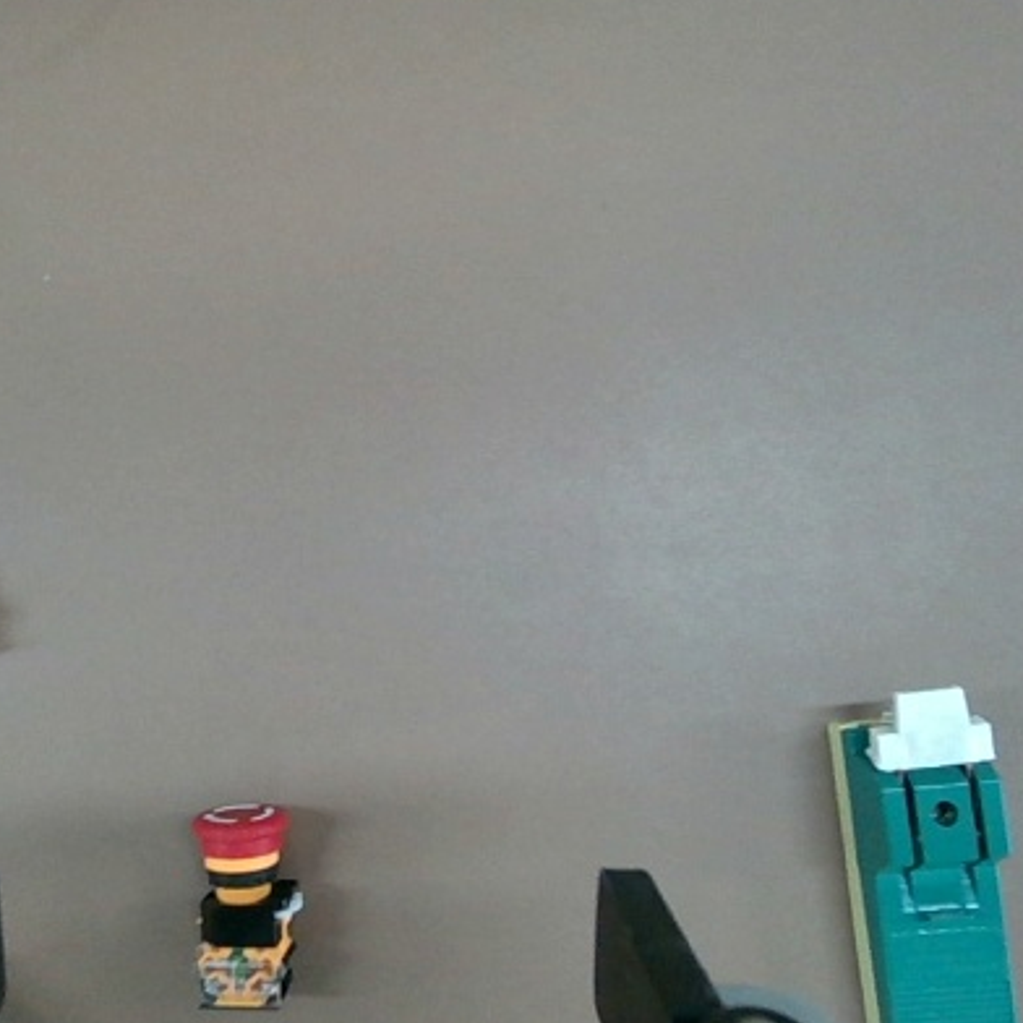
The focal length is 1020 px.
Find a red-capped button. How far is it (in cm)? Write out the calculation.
Location: (246, 831)
Edge pixels: (197, 831), (285, 831)
Apparent size = 285 - 197 = 88 px
Real size: about 3.5 cm
Depth = focal length * real size / apparent size = 1020 * 3.5 / 88 = 40.6 cm
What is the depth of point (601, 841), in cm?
40.4
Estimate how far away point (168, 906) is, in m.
0.424
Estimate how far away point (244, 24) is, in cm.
45.0
